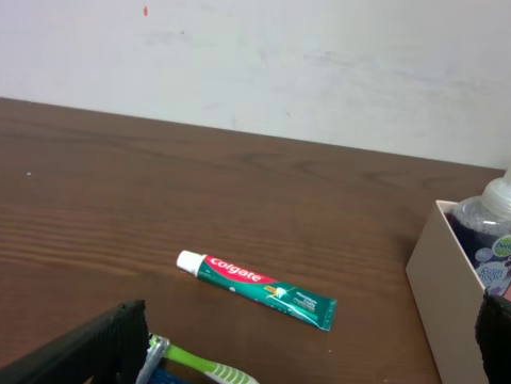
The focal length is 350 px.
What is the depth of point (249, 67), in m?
0.54
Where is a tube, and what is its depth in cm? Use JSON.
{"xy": [309, 307], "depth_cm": 29.6}
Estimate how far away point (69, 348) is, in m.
0.07
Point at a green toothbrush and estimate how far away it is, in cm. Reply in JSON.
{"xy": [202, 366], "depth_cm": 23.9}
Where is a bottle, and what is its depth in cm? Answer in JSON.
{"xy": [498, 229], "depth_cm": 28.4}
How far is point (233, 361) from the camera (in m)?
0.26
